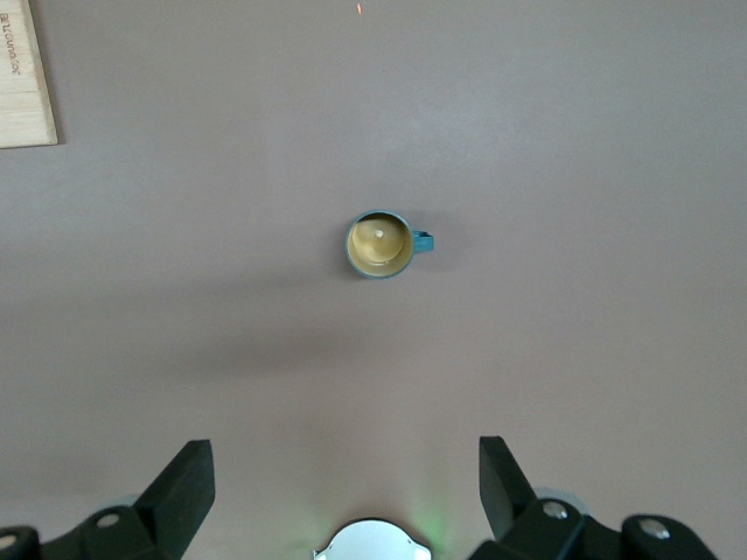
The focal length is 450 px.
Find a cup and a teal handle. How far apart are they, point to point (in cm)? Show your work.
Cup: at (382, 244), depth: about 61.8 cm
Teal handle: at (424, 239), depth: about 60.0 cm
Gap across the image: about 5.6 cm
Depth gap = 61.8 - 60.0 = 1.8 cm
Straight-line distance = sqrt(gap across the image^2 + depth gap^2) = sqrt(5.6^2 + 1.8^2) = 5.9 cm
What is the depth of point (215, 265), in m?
0.634
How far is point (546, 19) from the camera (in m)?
0.567
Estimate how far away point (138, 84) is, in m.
0.587
